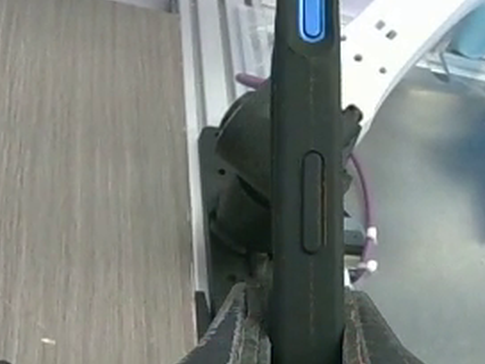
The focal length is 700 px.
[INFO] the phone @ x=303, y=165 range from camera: 12 cm.
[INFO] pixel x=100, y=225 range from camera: 51 cm.
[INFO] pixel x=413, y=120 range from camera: 71 cm.
